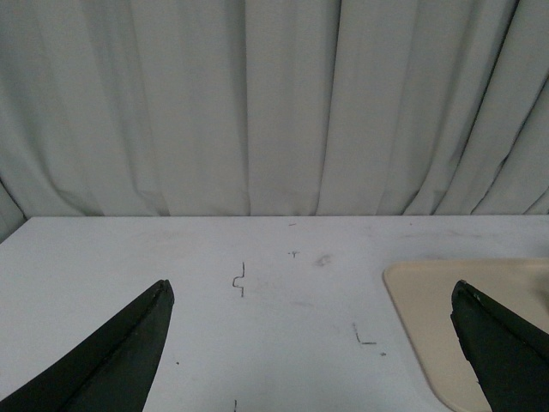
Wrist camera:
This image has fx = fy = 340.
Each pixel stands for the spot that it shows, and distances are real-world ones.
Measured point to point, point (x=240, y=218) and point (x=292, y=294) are 211 millimetres apart.
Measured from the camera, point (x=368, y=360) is 366 millimetres away.
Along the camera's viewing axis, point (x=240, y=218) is 620 millimetres out.
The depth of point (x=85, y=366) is 66 millimetres.
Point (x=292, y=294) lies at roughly 454 millimetres from the camera.
